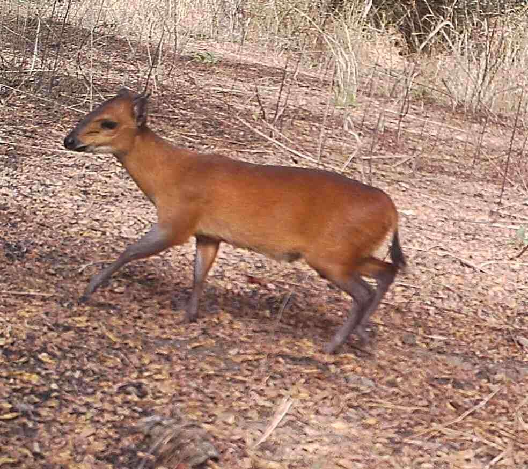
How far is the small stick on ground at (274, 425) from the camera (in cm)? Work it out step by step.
Opposite edges: (289, 397), (256, 448)
Physical span ≈ 18.2 cm
Span in pixels = √((289 − 256)² + (448 − 397)²) = 61 px
Focal length ≈ 890 px
Distance from the camera = focal length × physical span ÷ span in pixels = 890 × 18.2 ÷ 61 = 265.5 cm
